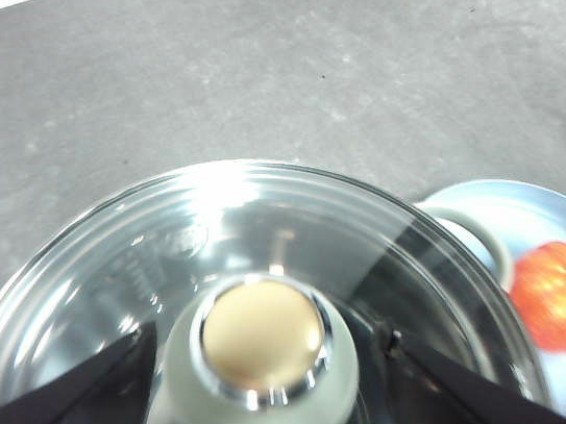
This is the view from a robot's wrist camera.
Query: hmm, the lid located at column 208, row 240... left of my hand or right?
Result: Left
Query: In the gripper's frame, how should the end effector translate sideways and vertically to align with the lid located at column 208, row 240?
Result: Left by 33 millimetres, then down by 23 millimetres
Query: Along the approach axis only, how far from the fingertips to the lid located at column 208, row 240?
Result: 139 millimetres
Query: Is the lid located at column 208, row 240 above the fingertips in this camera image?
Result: Yes
